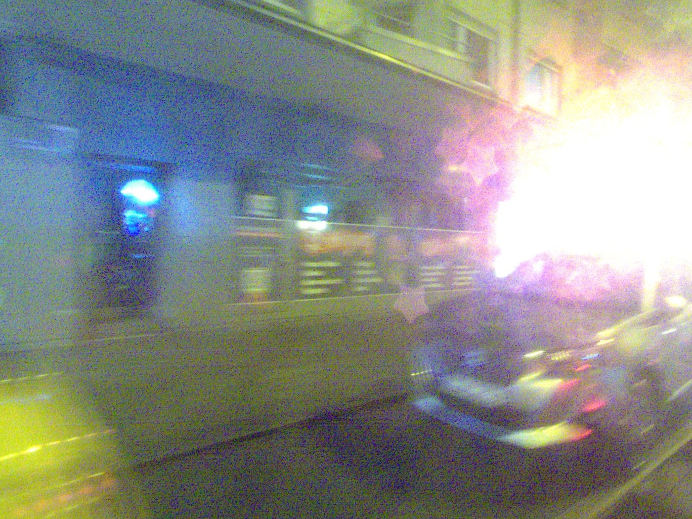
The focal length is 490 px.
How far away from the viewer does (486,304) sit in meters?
4.03

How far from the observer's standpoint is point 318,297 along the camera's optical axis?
8.25 meters

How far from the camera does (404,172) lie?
9.43 metres

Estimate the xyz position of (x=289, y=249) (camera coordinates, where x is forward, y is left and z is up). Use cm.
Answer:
(783, 90, 16)

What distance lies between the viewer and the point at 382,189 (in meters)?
14.0

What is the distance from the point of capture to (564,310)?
12.4 ft

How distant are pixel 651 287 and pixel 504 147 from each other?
774 centimetres

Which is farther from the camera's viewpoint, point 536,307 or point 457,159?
point 457,159

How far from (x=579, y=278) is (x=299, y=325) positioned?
427 centimetres

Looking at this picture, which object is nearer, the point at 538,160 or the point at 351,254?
the point at 351,254

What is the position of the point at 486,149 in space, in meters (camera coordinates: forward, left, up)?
(11.07, -3.19, 2.41)

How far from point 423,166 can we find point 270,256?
3.87 meters

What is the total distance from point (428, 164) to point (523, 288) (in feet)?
18.1

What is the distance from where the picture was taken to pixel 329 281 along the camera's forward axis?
8419 millimetres

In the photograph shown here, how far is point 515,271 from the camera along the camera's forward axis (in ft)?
16.2

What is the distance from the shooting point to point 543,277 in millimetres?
5442

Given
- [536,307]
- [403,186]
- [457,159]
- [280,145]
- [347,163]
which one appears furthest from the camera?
[457,159]

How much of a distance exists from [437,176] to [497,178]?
81.8 inches

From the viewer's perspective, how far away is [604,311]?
145 inches

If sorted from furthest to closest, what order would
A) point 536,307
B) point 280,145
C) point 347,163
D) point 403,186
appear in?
point 403,186, point 347,163, point 280,145, point 536,307

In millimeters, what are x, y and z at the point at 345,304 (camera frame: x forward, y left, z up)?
(8573, 15, -754)

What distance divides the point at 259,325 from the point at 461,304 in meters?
4.05

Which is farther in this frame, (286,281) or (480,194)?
(480,194)
